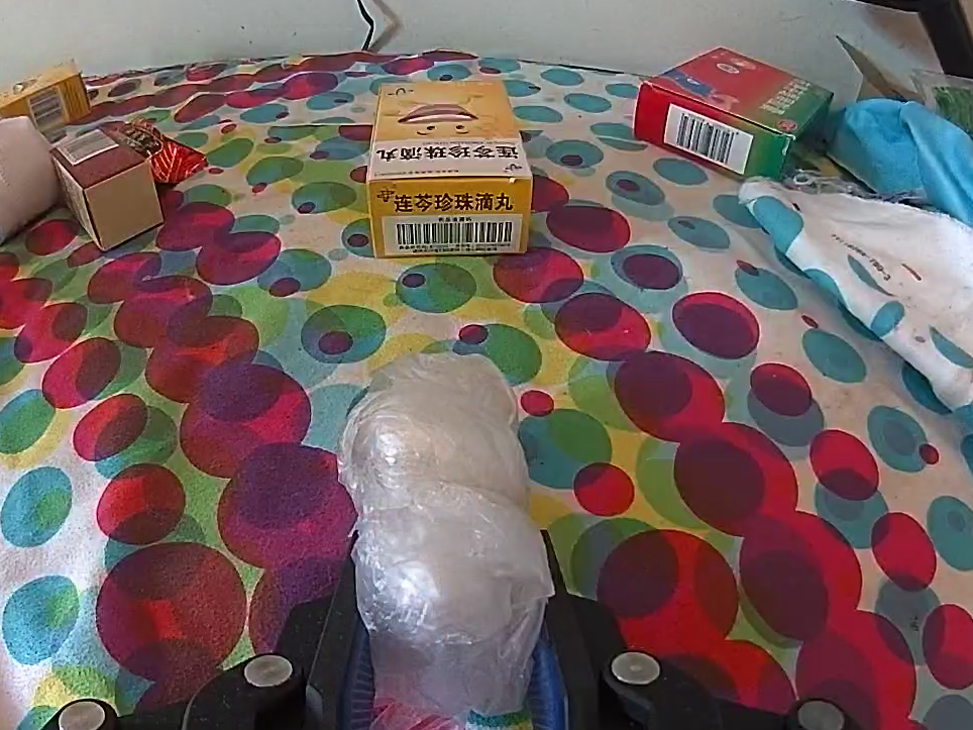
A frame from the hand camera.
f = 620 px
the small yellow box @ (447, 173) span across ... 5 cm.
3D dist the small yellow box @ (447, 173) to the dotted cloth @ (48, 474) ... 14 cm.
